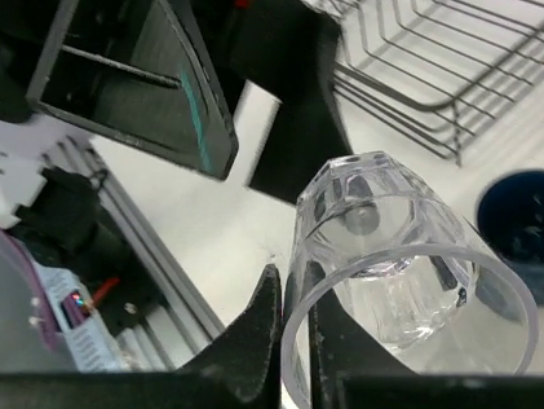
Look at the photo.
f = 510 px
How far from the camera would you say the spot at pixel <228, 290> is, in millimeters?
543
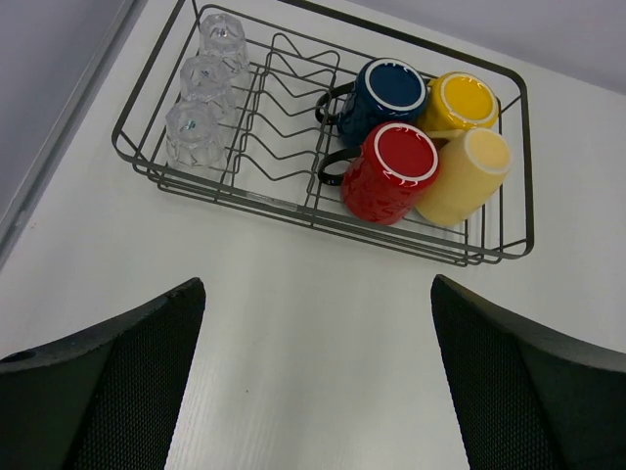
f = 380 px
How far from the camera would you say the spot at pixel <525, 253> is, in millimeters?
371
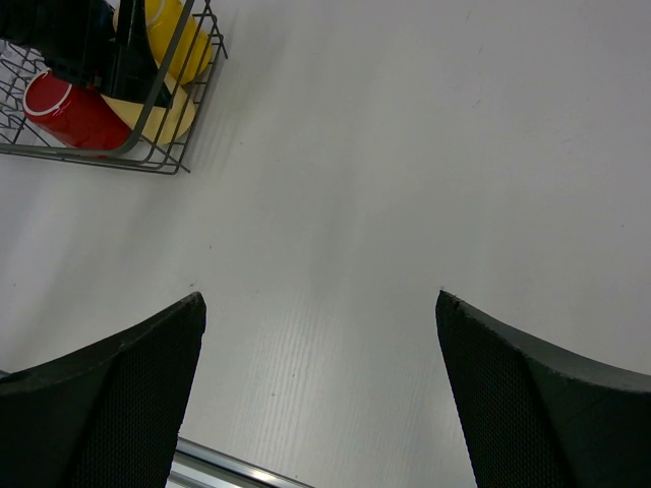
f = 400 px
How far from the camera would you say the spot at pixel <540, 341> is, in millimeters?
93
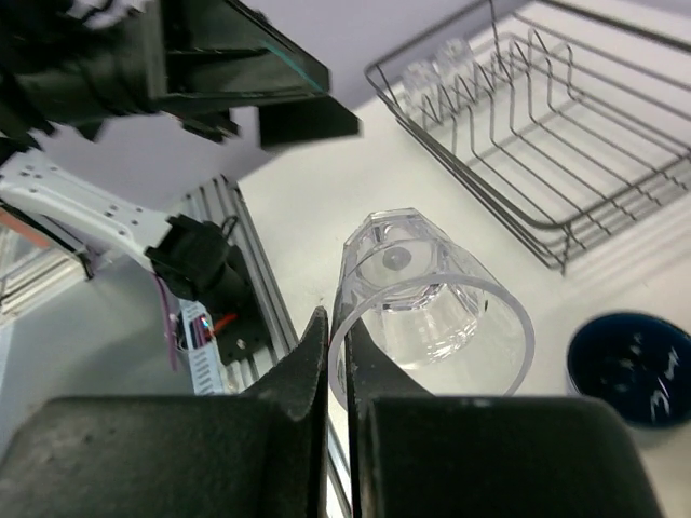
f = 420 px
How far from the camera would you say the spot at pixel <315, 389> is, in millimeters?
81
